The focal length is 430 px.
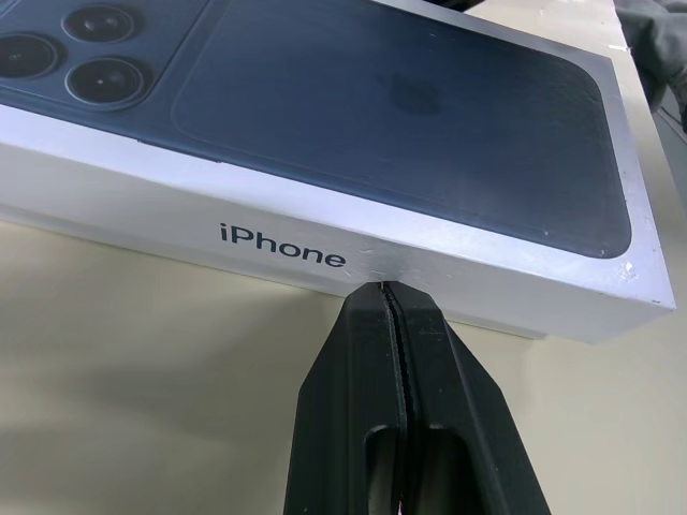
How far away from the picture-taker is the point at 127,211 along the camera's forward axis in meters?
0.091

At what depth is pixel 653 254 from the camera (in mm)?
98

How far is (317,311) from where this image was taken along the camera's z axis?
0.379 ft

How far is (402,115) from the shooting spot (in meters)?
0.104

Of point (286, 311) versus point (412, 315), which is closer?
point (412, 315)

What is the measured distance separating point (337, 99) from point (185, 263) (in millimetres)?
59

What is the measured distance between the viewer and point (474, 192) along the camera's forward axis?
0.314 feet

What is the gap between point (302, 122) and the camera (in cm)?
9.6

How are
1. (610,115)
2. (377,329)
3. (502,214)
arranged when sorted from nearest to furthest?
(377,329) < (502,214) < (610,115)

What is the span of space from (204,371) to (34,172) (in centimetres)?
5.7

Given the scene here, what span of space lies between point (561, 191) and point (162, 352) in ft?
0.345

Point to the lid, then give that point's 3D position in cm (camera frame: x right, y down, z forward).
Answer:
[323,243], at (-0.4, -0.3, 8.9)

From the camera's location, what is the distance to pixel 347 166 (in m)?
0.092

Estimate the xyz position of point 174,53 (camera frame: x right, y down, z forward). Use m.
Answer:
(-0.041, -0.049, 0.100)

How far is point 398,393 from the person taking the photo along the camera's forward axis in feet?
0.202

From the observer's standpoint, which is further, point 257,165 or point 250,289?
point 250,289

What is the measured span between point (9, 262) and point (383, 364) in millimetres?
103

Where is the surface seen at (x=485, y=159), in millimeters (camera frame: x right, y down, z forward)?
(34, -24, 102)
